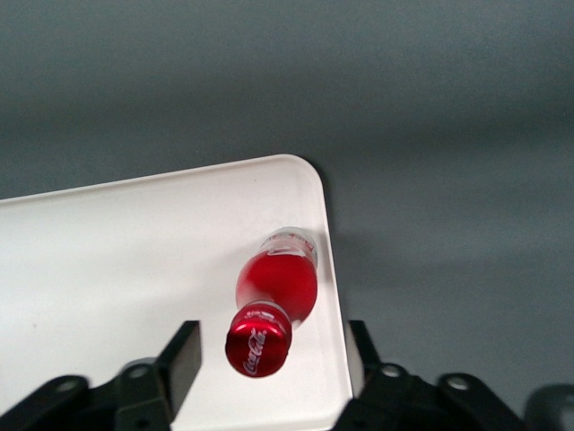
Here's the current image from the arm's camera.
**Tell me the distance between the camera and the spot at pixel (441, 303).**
32.0 centimetres

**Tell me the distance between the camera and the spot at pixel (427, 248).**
31.5 centimetres

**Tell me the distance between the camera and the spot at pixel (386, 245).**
31.7 centimetres

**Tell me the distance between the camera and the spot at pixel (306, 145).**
31.0 centimetres

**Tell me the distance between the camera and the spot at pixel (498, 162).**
30.4 centimetres

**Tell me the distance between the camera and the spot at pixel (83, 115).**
31.6 centimetres

